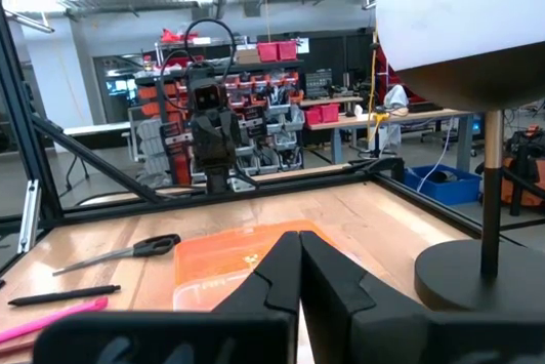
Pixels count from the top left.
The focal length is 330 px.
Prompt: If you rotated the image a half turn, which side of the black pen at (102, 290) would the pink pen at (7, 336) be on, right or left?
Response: right

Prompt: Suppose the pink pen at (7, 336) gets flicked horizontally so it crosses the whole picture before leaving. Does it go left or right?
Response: right

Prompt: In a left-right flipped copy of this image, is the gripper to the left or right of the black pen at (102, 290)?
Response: left

